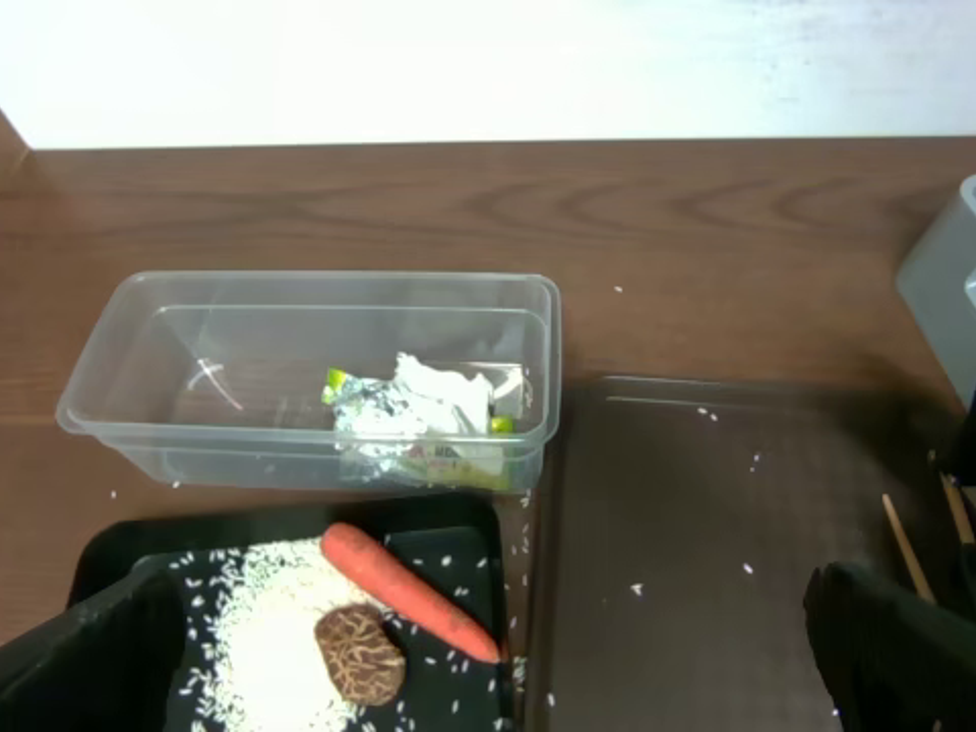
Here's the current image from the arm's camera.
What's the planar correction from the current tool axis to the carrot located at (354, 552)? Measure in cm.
Left by 9.1 cm, down by 22.0 cm
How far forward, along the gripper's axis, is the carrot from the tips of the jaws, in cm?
25.7 cm
